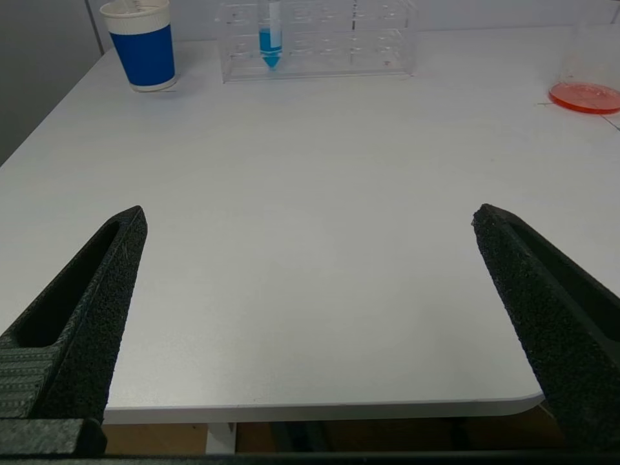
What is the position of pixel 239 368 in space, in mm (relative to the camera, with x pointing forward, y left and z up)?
(229, 40, -75)

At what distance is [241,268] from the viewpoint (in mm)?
284

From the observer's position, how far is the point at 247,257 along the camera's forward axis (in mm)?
292

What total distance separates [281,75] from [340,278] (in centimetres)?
34.0

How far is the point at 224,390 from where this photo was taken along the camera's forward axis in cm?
22.0

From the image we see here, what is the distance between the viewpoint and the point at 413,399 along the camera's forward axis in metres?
0.217

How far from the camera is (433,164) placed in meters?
0.374

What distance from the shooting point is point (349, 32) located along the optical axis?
0.577 metres

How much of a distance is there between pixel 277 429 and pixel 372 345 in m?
0.070

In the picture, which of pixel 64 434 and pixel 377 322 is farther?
pixel 377 322

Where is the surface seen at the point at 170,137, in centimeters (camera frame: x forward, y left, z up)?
(41.9, 14.5, 9.8)

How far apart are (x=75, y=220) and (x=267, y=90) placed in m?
0.271

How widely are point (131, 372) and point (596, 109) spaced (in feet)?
1.563

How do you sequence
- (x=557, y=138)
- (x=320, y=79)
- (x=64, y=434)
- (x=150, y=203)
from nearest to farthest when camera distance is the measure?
1. (x=64, y=434)
2. (x=150, y=203)
3. (x=557, y=138)
4. (x=320, y=79)

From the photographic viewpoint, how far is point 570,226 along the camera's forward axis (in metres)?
0.314

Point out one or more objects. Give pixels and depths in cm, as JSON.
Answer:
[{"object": "blue tube", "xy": [270, 40], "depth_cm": 51.9}]

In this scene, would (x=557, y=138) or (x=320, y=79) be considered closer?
(x=557, y=138)

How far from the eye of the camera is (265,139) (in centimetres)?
41.0
